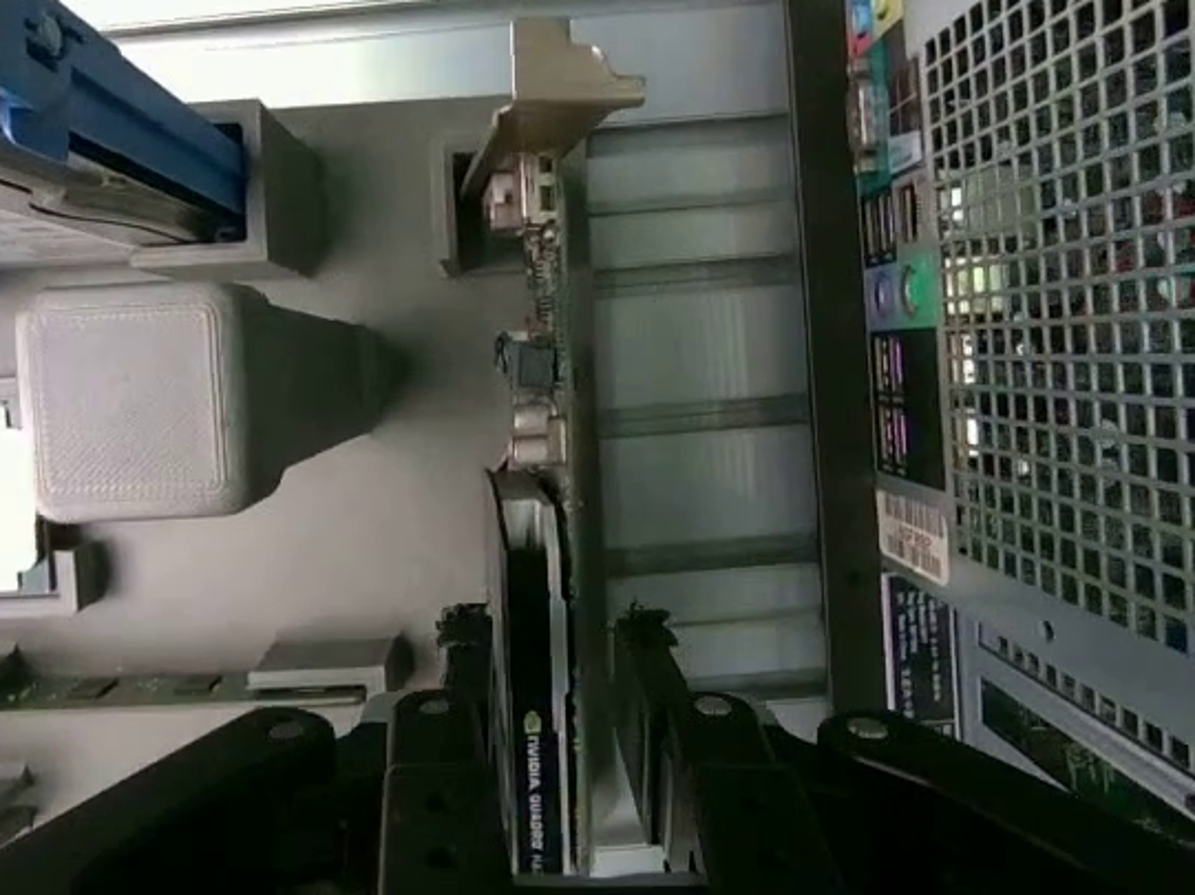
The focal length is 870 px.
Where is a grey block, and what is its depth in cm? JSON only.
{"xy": [374, 666], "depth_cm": 22.0}
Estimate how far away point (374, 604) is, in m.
0.244
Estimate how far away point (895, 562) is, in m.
0.219
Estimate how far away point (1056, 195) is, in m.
0.145
